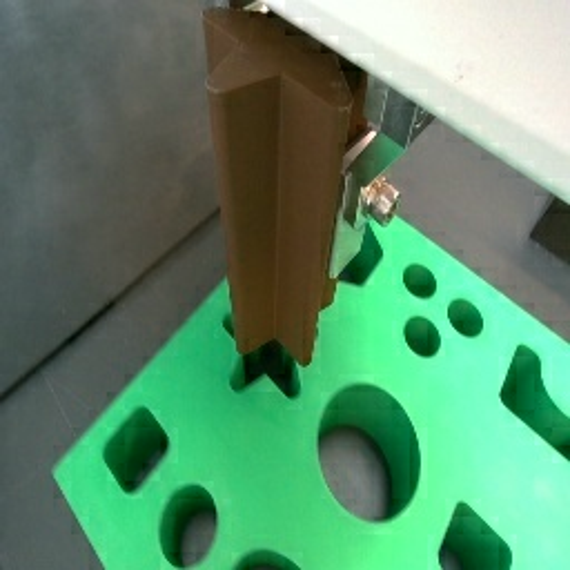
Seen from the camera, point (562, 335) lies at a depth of 26.8 cm.
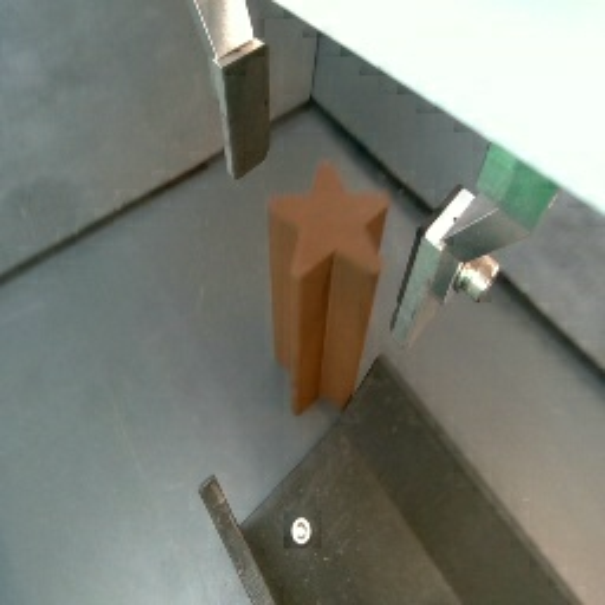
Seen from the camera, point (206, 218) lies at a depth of 29.7 cm.
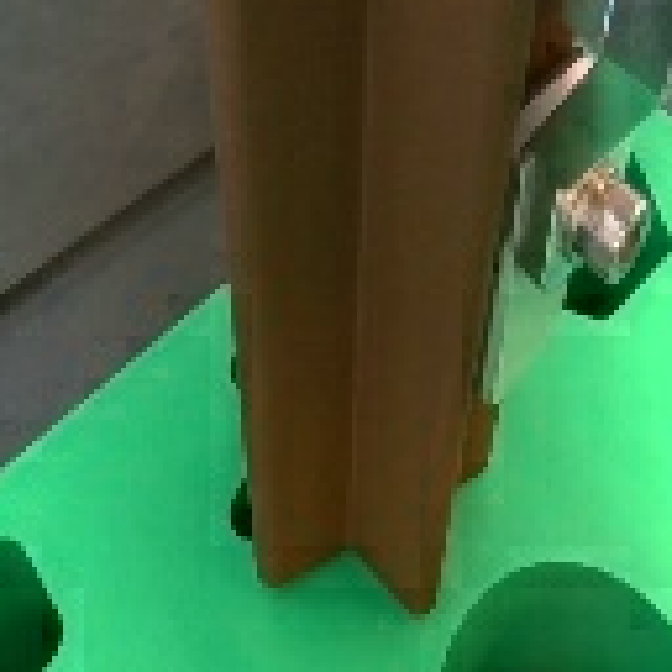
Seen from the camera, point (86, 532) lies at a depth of 17.2 cm.
